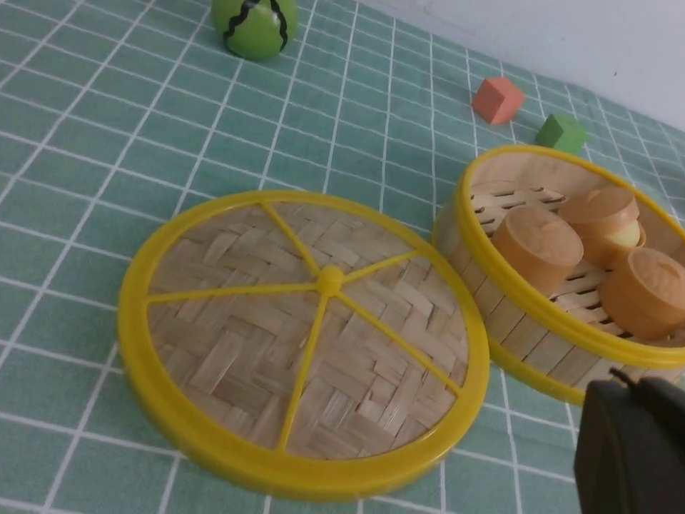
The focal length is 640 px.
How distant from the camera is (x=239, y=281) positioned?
0.369m

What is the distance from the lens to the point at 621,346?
390 mm

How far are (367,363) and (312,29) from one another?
461 millimetres

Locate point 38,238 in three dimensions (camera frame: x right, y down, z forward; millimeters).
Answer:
(-176, -11, 387)

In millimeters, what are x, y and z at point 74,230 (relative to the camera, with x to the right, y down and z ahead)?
(-161, -16, 399)

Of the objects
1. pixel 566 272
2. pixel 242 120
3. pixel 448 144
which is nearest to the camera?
pixel 566 272

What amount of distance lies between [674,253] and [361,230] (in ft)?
0.855

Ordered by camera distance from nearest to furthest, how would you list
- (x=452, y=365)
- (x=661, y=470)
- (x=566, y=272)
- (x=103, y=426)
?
(x=661, y=470) → (x=103, y=426) → (x=452, y=365) → (x=566, y=272)

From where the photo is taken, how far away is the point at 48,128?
1.497 feet

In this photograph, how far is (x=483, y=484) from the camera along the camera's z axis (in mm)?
365

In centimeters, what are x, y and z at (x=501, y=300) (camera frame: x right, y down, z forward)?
(10.3, 2.9, 41.5)

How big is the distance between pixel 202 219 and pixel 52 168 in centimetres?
10.6

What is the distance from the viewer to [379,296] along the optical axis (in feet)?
1.270

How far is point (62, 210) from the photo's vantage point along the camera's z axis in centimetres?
40.7

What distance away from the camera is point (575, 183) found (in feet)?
1.823

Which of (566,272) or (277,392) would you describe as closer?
(277,392)

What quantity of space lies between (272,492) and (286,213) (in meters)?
0.183

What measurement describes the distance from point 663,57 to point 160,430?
76.0 cm

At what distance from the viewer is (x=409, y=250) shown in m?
0.439

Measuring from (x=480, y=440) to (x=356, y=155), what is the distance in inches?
10.70

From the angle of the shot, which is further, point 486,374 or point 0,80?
point 0,80

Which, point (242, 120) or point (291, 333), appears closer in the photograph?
point (291, 333)

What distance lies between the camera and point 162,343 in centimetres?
33.9
